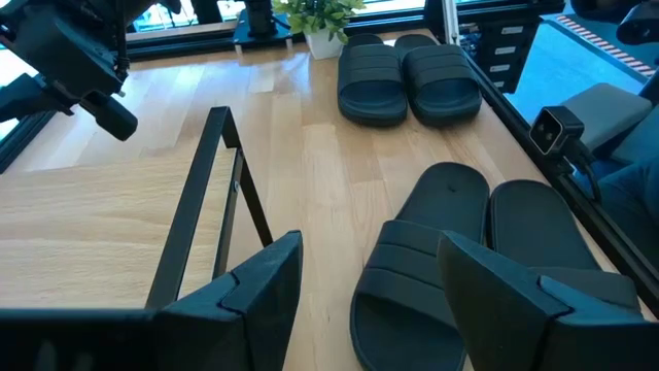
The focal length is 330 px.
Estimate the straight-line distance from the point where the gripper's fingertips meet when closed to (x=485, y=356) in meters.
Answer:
0.046

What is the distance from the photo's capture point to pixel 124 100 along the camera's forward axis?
561 millimetres

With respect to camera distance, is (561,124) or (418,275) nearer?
(418,275)

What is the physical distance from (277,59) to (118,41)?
379 mm

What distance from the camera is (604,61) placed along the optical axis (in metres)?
2.033

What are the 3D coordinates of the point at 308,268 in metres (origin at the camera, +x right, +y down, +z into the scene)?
(-0.023, 0.076, 0.316)

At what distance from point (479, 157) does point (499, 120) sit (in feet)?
0.308

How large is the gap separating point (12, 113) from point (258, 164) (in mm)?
230

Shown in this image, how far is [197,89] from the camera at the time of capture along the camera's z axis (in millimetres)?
574

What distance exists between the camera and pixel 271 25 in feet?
2.235

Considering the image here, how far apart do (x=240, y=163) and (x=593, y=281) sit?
0.251 meters

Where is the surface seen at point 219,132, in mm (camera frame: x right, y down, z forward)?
(-62, -31, 183)

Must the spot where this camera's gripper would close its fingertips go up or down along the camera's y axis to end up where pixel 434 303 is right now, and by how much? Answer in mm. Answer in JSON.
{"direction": "down", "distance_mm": 62}

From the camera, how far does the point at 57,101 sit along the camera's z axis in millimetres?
272

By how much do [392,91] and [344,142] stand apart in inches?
4.13

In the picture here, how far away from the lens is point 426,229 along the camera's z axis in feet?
0.873

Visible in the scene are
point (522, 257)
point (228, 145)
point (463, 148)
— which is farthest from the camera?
point (463, 148)

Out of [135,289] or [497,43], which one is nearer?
[135,289]

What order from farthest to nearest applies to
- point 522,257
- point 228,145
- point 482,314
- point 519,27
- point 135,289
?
point 519,27 → point 522,257 → point 228,145 → point 135,289 → point 482,314

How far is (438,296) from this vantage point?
0.237 meters

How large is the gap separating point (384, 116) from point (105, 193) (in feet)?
1.117

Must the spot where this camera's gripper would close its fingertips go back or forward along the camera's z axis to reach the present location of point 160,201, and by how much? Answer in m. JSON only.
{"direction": "forward", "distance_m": 0.076}

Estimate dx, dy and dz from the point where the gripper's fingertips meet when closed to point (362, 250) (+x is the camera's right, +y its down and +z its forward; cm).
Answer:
(2.0, 4.2, 21.6)

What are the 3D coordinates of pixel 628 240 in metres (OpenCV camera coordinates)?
(0.279, 0.049, 0.310)

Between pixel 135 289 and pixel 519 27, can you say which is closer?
pixel 135 289

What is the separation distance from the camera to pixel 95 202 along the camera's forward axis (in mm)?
190

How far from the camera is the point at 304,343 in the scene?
0.268 meters
